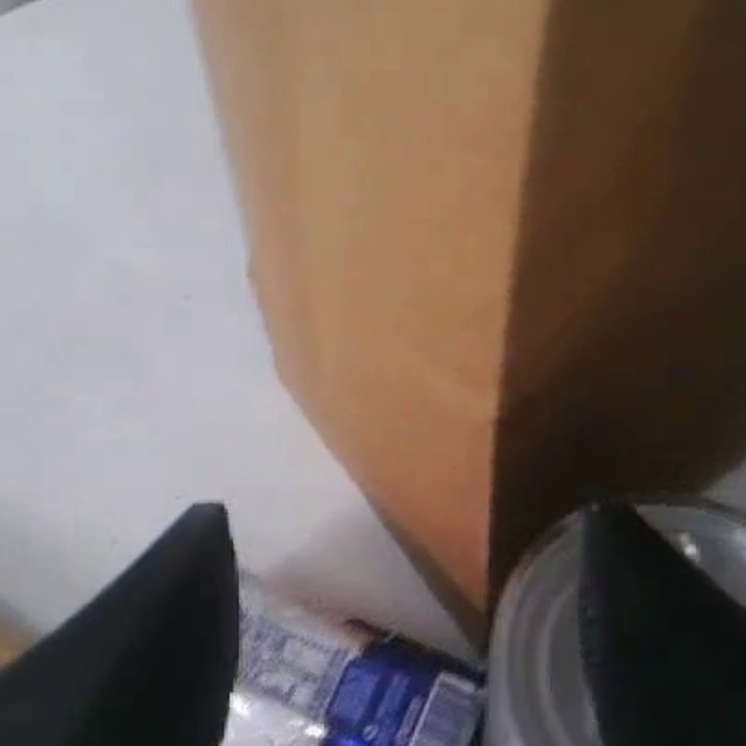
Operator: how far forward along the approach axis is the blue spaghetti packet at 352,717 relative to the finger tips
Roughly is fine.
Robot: about 0.09 m
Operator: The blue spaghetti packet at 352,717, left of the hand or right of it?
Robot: left
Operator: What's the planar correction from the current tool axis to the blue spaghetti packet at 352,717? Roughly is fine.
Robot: left 0.01 m / down 0.11 m
